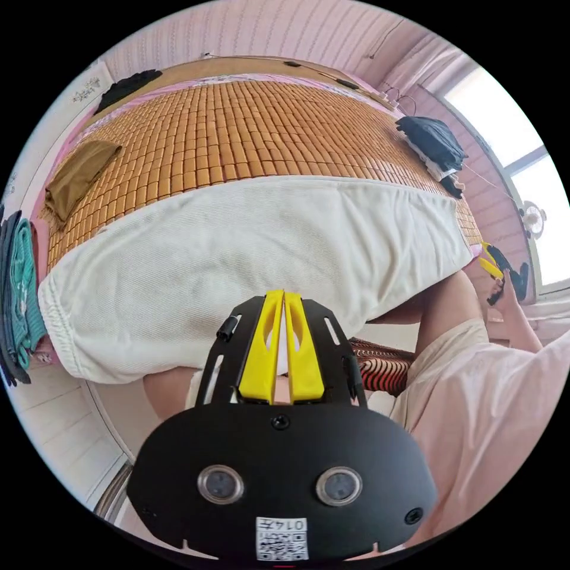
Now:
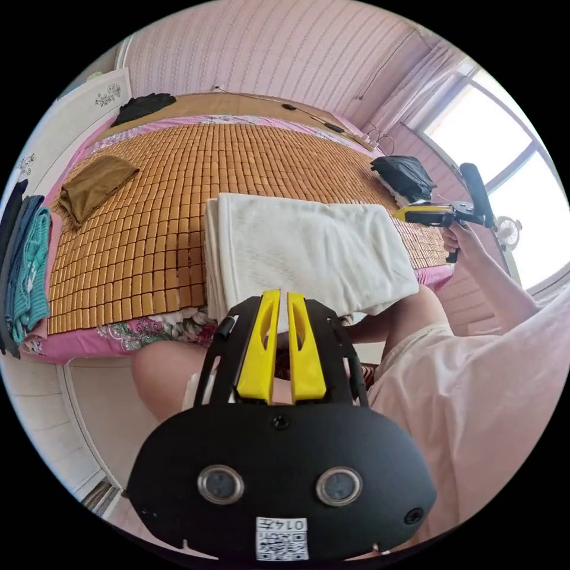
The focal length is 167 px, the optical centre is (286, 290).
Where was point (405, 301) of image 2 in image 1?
[440, 285]
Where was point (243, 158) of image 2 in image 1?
[246, 114]
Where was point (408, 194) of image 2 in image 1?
[440, 161]
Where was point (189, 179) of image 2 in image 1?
[180, 145]
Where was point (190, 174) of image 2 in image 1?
[181, 139]
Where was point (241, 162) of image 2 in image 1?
[245, 118]
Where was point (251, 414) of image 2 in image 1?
on the gripper
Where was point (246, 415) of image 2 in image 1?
on the gripper
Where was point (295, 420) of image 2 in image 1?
on the gripper
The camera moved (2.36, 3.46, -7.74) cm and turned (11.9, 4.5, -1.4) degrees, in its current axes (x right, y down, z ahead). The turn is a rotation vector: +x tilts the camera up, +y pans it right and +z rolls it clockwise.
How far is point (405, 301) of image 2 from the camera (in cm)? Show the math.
Match in image 1: (440, 285)
Lens distortion: too large to triangulate
Estimated depth ≈ 45.9 cm
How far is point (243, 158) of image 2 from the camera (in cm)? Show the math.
Match in image 1: (246, 114)
Lens distortion: too large to triangulate
Estimated depth ≈ 44.9 cm
